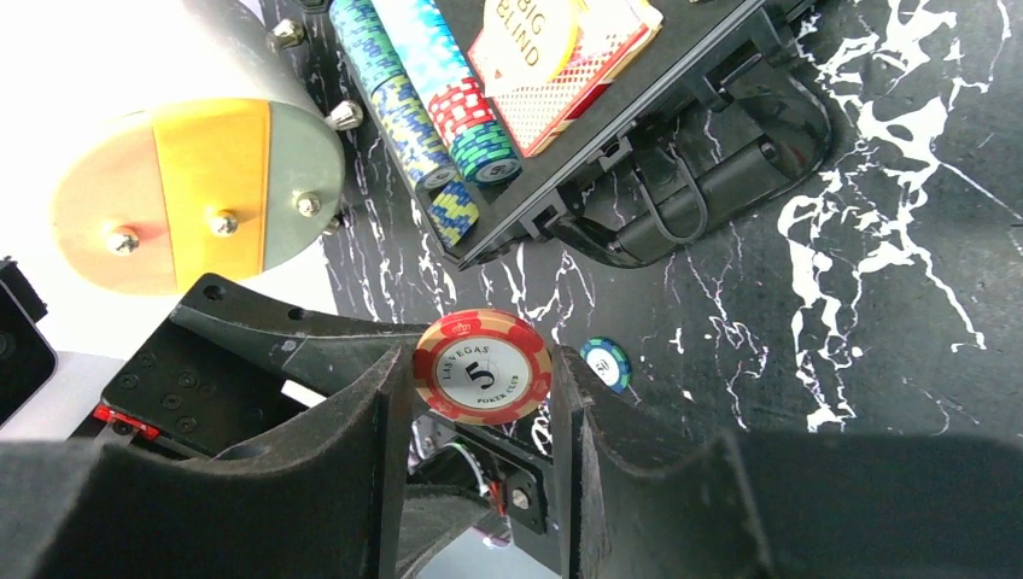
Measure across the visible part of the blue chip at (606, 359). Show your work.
Actual size ≈ 3.9 cm
Edges: (588, 340), (630, 383)
Apparent size = sqrt((630 - 588)^2 + (383 - 340)^2) = 60 px
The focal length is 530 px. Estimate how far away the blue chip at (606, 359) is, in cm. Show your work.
Distance from the camera = focal length * actual size / apparent size = 530 * 3.9 / 60 = 34.5 cm
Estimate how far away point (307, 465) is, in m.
0.064
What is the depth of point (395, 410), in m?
0.107
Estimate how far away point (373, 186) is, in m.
0.516
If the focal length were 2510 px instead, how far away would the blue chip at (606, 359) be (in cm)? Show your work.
Distance from the camera = focal length * actual size / apparent size = 2510 * 3.9 / 60 = 163.2 cm
